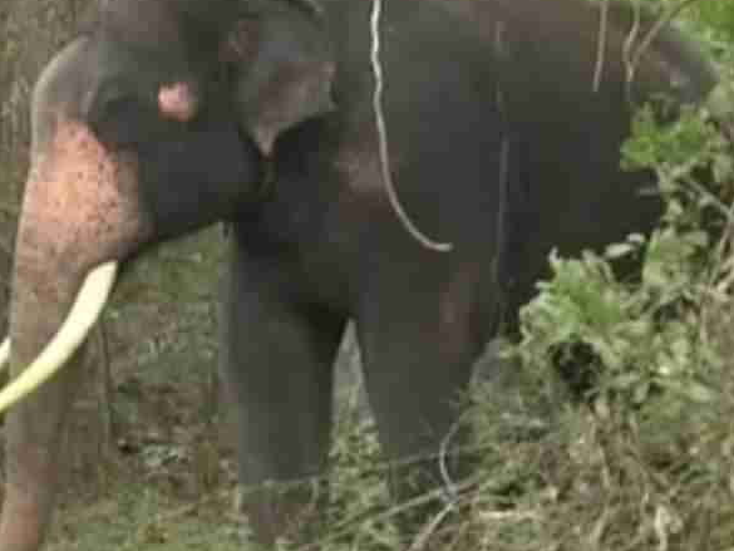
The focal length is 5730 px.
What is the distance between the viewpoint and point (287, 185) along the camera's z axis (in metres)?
16.0

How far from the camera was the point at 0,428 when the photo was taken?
18.6m

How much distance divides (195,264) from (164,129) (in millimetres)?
5023

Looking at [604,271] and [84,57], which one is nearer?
[604,271]

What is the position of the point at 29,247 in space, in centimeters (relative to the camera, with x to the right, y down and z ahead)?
(-91, -7, 1538)

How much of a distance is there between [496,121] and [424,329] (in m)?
0.93

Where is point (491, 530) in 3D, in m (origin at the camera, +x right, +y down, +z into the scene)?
(0.29, 0.60, 13.50)

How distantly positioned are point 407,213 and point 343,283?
31cm

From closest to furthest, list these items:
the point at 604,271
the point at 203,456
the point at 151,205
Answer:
the point at 604,271, the point at 151,205, the point at 203,456

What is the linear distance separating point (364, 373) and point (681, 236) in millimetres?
3048

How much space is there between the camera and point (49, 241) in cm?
1536

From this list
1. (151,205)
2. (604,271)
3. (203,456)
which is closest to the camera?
(604,271)

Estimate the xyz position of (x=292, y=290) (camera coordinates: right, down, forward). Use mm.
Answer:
(-211, 43, 16332)

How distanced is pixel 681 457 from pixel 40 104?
334cm

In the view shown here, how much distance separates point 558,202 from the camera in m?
16.9

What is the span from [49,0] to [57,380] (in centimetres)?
406

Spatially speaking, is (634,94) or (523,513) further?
(634,94)

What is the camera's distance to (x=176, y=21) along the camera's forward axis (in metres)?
15.7

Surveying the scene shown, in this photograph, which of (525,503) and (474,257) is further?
(474,257)

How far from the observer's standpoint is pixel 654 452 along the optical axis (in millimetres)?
12810

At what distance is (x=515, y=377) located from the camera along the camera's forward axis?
16.3 metres

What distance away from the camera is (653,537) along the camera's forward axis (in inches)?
500

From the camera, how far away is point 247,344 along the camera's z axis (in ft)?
54.2
